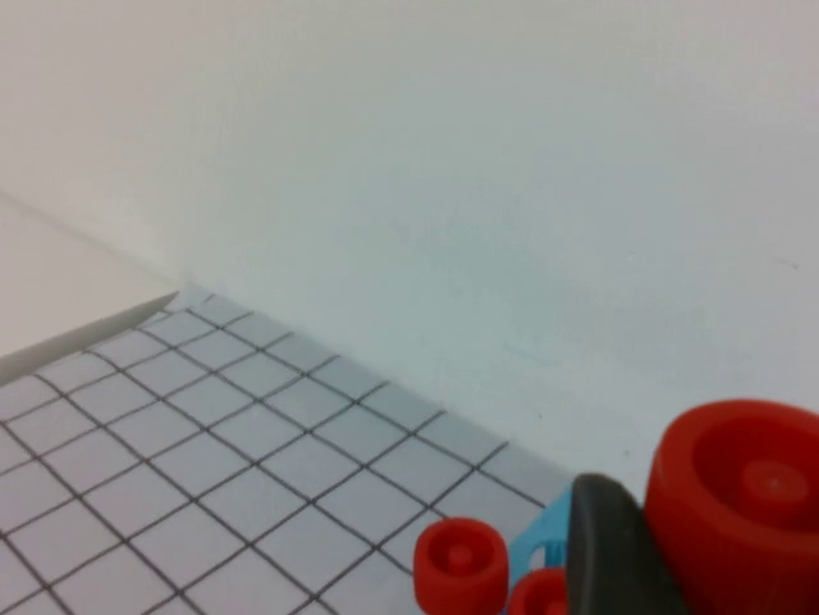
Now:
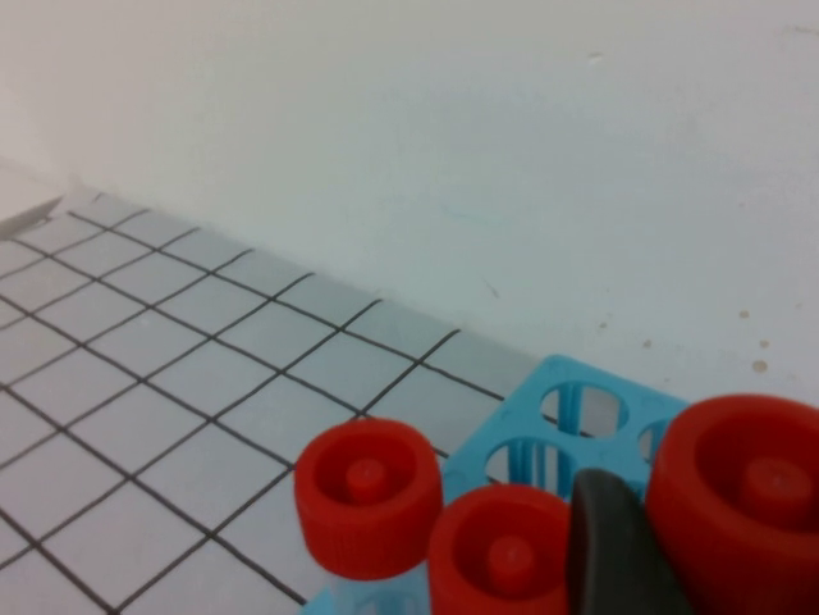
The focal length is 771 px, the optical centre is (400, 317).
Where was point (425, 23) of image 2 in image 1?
[504, 217]
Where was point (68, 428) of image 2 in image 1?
[198, 499]
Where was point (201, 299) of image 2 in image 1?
[298, 397]
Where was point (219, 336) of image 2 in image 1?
[314, 430]
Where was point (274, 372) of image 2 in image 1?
[359, 466]
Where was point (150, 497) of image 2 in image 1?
[266, 562]
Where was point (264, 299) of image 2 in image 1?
[349, 401]
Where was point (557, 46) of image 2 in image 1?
[603, 250]
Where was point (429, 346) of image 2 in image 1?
[484, 455]
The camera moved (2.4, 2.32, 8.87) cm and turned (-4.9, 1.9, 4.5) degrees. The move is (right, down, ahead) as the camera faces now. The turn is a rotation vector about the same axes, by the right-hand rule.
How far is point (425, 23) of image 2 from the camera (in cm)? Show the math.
Same point in image 1: (504, 217)
Lens distortion: small
Corrected for the turn = (504, 217) rotated by (4.9, -1.9, -4.5) degrees = (469, 143)
Parallax in y = 143 − 23 = 120 px
Pixels from centre = 143 − 317 = -174 px
Depth = (focal length × move down − pixels from centre × move ahead) ÷ parallax = (771 × 2.32 − (-174) × 8.87) ÷ 120 = (1788.72 − (-1543.38)) ÷ 120 = 3332.1 ÷ 120 = 27.8 cm
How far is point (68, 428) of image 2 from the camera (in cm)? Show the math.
Same point in image 1: (198, 499)
Lens distortion: small
Corrected for the turn = (198, 499) rotated by (4.9, -1.9, -4.5) degrees = (186, 448)
Parallax in x = 186 − 68 = 118 px
Pixels from centre = 186 − 400 = -214 px
Depth = (focal length × move right − pixels from centre × move ahead) ÷ parallax = (771 × 2.4 − (-214) × 8.87) ÷ 118 = (1850.4 − (-1898.18)) ÷ 118 = 3748.58 ÷ 118 = 31.8 cm
